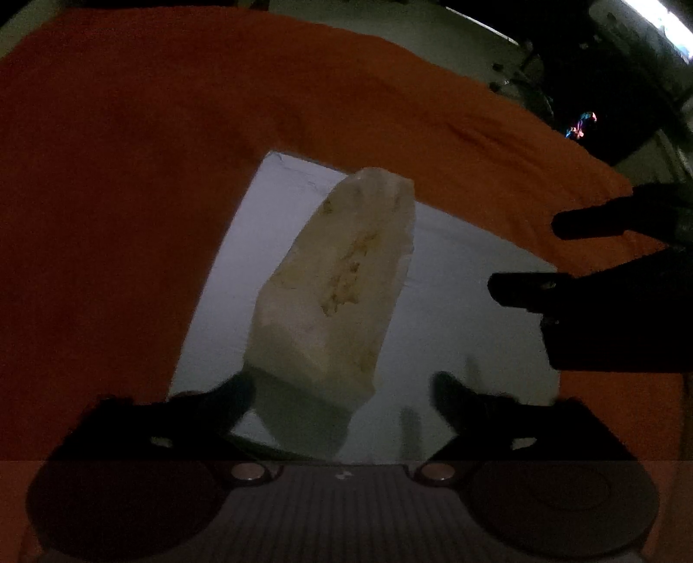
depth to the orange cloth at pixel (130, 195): 0.259m
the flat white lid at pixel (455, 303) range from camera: 0.278m
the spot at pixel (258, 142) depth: 0.313m
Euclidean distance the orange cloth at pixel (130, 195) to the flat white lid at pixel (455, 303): 0.337m
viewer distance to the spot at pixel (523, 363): 0.278m
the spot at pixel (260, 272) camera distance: 0.238m
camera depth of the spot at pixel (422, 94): 0.415m
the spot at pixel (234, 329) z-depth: 0.220m
